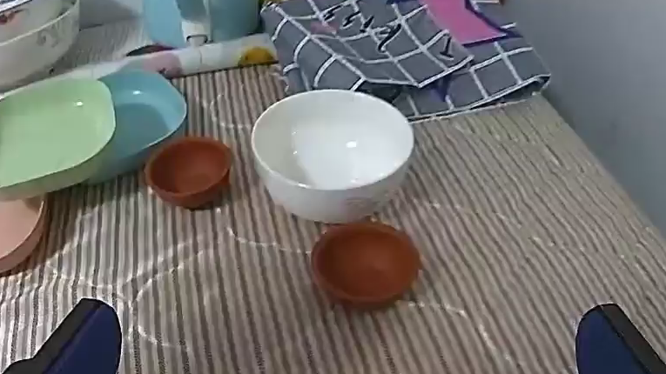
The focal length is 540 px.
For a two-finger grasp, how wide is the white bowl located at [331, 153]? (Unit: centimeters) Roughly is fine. 12 cm
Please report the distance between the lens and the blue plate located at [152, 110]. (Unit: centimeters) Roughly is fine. 51 cm
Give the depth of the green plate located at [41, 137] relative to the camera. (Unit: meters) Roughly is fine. 0.43 m
